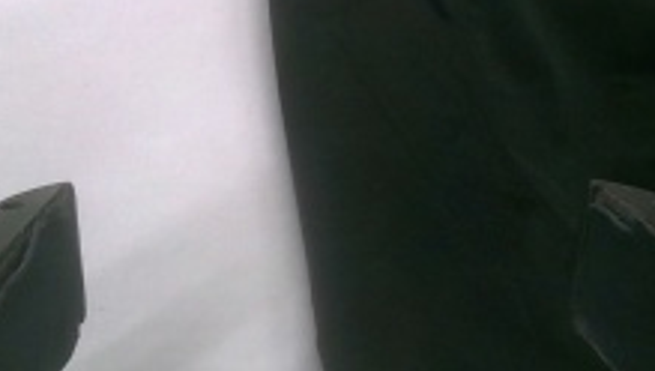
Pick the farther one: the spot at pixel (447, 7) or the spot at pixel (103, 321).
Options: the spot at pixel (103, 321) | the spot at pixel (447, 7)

the spot at pixel (447, 7)

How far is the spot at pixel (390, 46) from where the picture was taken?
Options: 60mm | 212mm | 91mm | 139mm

212mm

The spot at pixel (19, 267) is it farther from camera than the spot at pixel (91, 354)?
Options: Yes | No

No

